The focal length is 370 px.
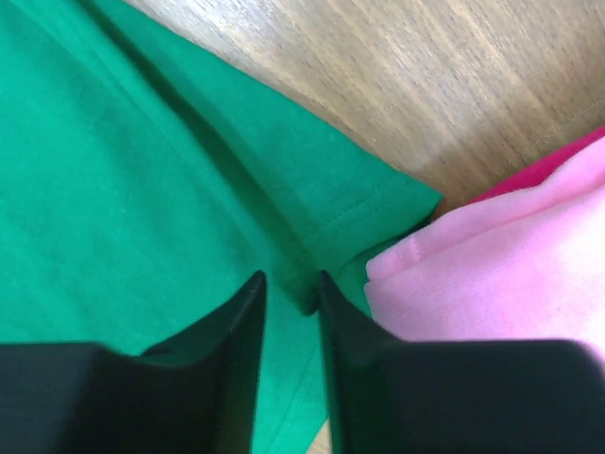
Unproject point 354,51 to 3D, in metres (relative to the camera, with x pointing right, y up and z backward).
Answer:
(0.018, 0.063, -0.131)

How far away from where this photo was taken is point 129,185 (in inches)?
5.88

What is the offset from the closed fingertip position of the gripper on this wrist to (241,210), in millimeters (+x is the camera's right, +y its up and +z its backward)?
(-20, 27, -2)

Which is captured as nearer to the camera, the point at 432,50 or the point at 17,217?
the point at 432,50

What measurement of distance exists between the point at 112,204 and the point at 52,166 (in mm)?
28

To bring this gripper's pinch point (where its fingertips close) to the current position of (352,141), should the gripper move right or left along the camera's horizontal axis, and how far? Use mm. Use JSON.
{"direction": "right", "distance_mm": 24}

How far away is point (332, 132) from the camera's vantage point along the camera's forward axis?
14.0 centimetres

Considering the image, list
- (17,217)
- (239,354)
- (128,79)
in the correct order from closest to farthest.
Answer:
(239,354), (128,79), (17,217)

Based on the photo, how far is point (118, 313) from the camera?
174mm

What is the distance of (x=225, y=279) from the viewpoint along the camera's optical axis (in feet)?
0.54

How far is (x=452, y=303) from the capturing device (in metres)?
0.12

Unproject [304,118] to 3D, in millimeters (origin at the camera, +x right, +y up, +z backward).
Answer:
(0, 41, -138)

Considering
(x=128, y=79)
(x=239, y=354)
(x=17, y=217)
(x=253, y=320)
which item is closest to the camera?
(x=239, y=354)

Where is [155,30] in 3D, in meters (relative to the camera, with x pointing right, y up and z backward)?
(-0.053, 0.070, -0.129)

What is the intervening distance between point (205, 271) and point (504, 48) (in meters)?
0.14

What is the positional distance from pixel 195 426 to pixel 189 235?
10.6cm

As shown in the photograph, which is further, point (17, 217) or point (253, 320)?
point (17, 217)

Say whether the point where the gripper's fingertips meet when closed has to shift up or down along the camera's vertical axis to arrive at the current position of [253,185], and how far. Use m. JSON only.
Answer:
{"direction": "up", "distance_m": 0.037}

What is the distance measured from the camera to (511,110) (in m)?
0.14

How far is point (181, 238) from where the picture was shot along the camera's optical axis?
15.8cm

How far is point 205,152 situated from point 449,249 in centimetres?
9.5

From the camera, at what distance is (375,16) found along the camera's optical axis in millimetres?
126

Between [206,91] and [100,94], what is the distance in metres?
0.04

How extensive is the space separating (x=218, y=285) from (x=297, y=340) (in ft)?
0.15

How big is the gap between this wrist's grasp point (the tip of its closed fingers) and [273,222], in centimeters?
2.4

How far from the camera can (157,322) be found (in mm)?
175

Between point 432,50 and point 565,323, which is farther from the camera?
point 432,50
